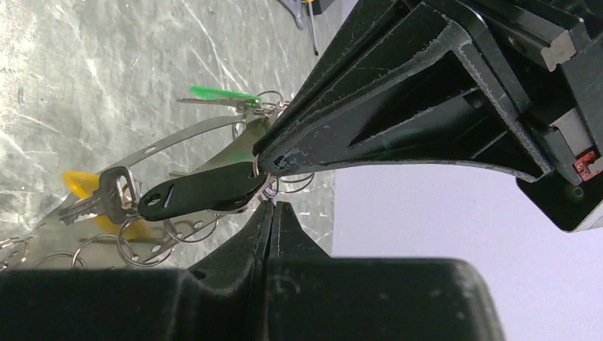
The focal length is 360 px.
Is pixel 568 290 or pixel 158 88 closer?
pixel 158 88

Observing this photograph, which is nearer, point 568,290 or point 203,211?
point 203,211

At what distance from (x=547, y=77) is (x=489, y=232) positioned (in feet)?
2.096

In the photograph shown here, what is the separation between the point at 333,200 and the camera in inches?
30.55

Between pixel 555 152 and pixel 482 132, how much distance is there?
2.5 centimetres

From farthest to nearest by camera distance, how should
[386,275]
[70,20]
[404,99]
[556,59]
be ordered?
[70,20] → [404,99] → [556,59] → [386,275]

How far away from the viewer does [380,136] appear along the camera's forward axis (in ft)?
0.451

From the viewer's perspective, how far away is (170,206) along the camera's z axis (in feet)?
0.459

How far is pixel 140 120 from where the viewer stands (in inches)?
10.45

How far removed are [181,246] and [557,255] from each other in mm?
644

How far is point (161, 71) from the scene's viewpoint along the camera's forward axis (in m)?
0.285

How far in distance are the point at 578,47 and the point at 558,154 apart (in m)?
0.056

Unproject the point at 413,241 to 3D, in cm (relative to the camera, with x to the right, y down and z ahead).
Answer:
(22.5, 14.2, 72.4)

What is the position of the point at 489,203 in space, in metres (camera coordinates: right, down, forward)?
(0.356, 0.063, 0.684)

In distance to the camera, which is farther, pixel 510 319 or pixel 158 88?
pixel 510 319

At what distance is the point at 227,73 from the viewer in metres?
0.377

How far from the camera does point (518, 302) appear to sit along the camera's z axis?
64.5 centimetres

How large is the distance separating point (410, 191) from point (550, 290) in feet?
0.947

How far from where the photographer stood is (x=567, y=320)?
616 millimetres

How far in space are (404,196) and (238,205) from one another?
648mm

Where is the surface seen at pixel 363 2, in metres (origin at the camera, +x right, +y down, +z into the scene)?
(0.022, -0.062, 0.129)

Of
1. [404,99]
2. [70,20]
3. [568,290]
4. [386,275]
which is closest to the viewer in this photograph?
[386,275]

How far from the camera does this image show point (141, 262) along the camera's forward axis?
0.489ft
